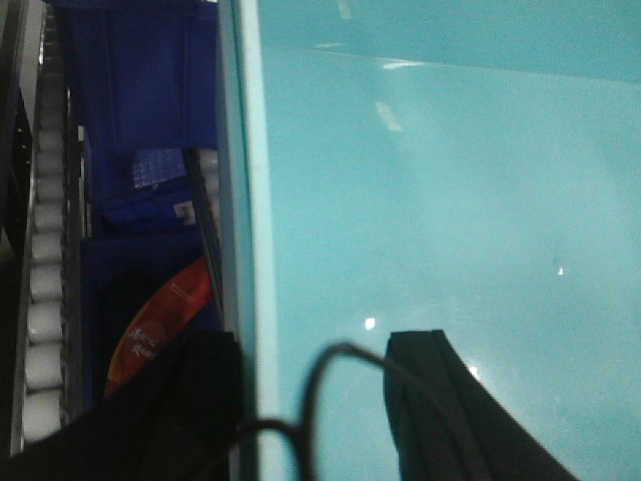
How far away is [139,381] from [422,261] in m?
0.162

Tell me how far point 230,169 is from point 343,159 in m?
0.101

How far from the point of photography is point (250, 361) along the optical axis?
0.358 feet

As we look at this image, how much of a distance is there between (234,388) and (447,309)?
0.143m

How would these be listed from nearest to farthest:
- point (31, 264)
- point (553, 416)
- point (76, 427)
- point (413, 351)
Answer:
1. point (76, 427)
2. point (413, 351)
3. point (553, 416)
4. point (31, 264)

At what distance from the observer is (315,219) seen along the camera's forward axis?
228 mm

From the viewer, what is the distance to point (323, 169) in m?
0.231

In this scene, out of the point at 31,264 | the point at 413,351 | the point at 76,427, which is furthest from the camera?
the point at 31,264

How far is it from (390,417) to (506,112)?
0.204m

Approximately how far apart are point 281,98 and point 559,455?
0.658 feet

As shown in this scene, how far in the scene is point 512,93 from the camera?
267mm

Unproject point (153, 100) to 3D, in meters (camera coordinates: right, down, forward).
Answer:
(-0.159, -0.125, 0.517)

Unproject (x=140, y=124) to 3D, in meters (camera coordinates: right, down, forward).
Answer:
(-0.175, -0.101, 0.524)

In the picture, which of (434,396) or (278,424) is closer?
(434,396)

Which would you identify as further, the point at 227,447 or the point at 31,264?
the point at 31,264

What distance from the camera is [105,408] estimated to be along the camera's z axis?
8.2 cm

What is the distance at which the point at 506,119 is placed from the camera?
260mm

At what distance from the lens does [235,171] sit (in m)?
0.137

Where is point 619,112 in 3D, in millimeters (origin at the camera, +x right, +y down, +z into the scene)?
(179, -62, 285)

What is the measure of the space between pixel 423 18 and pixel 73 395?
0.362 metres

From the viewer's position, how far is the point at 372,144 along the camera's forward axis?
23.9cm

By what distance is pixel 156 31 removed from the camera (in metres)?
0.472
